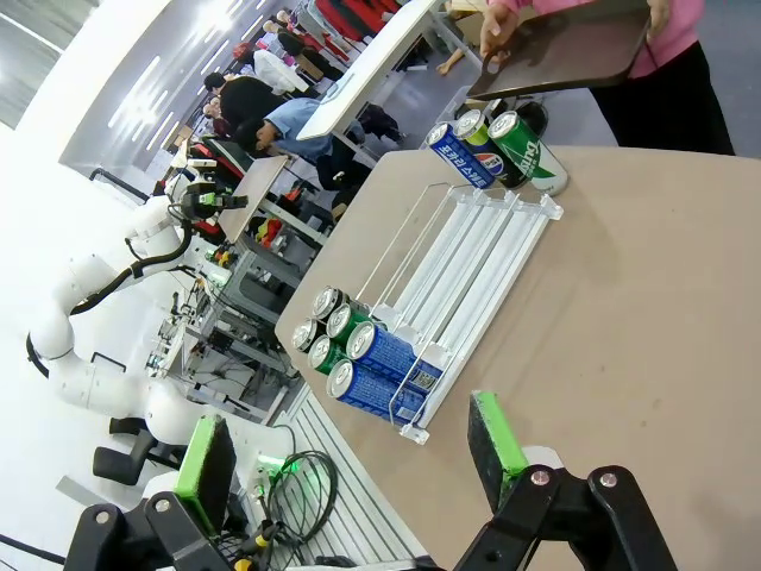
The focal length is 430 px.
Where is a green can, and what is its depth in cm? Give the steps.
Location: (326, 351)
Endpoints: (312, 365), (337, 343)
Apparent size = sqrt((337 - 312)**2 + (365 - 343)**2) = 33 px
Actual size ~ 4.8 cm
Distance = focal length * actual size / apparent size = 430 * 4.8 / 33 = 62.5 cm
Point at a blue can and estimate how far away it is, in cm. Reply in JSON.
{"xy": [440, 139], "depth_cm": 66.7}
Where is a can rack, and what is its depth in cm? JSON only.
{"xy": [442, 312], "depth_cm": 65.1}
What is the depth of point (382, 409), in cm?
54.3
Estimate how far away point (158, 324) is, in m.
2.710
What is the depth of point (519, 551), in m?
0.074
